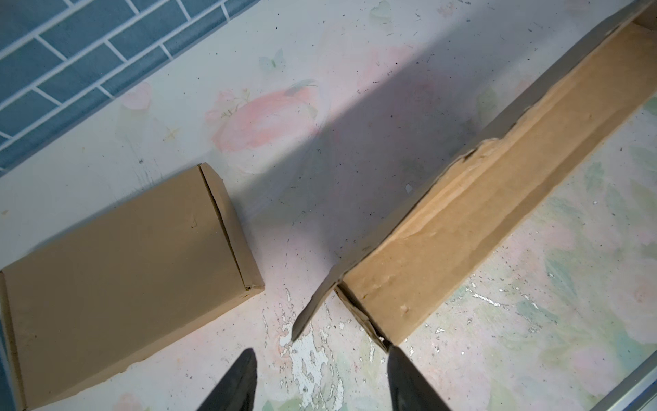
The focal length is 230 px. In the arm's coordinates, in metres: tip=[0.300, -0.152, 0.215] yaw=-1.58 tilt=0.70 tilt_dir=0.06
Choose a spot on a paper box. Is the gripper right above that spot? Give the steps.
Paper box: at (444, 228)
Where the gripper would land: (326, 307)
Gap right in the picture ≈ 0.078 m
Gap up in the picture ≈ 0.059 m
Picture right, in the arm's axes = (cos(yaw), sin(yaw)) = (cos(-1.58), sin(-1.58)) = (-0.009, -1.000)
Picture up, in the arm's axes = (-sin(yaw), cos(yaw)) = (1.000, -0.009)
Move = gap right * picture right + gap up * picture up = 0.078 * (-0.009, -1.000) + 0.059 * (1.000, -0.009) = (0.058, -0.079) m
Goal = tip + move = (0.300, -0.152) + (0.058, -0.079) = (0.358, -0.231) m
Distance to move = sqrt(0.058^2 + (-0.079)^2) = 0.098 m
Lined up (within 0.02 m)? 0.098 >= 0.02, so no
